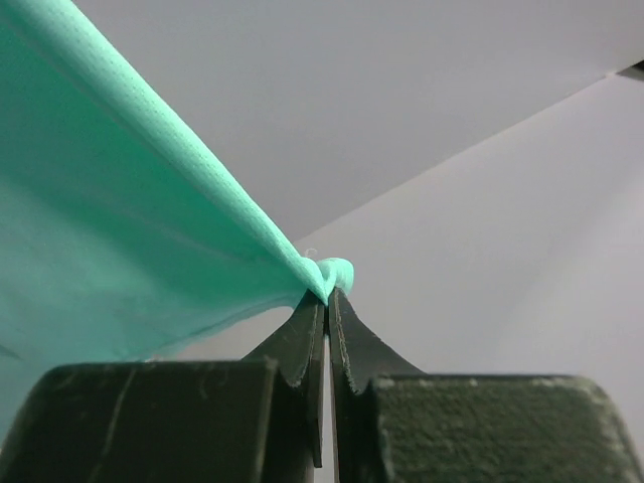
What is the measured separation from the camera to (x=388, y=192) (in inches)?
28.88

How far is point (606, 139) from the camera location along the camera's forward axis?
549 mm

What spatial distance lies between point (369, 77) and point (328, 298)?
538 mm

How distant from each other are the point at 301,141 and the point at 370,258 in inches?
9.17

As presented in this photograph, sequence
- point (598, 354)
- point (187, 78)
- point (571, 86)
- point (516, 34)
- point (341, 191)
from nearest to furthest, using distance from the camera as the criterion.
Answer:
point (598, 354) → point (516, 34) → point (571, 86) → point (187, 78) → point (341, 191)

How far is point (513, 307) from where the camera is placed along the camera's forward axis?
1.605 ft

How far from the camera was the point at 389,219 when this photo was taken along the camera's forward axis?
69.1 cm

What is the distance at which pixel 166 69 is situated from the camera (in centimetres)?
62.7

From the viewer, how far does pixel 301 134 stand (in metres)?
0.67

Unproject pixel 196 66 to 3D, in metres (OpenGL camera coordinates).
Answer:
(-0.211, 0.287, -0.623)

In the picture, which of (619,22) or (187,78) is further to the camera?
(187,78)

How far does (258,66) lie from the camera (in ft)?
1.95

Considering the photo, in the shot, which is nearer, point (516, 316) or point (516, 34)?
point (516, 316)

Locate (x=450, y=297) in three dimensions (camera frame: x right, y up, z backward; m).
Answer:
(0.164, -0.068, -0.539)

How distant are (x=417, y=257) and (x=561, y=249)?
7.71 inches

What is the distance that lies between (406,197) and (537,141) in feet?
0.73

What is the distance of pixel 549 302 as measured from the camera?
472 millimetres
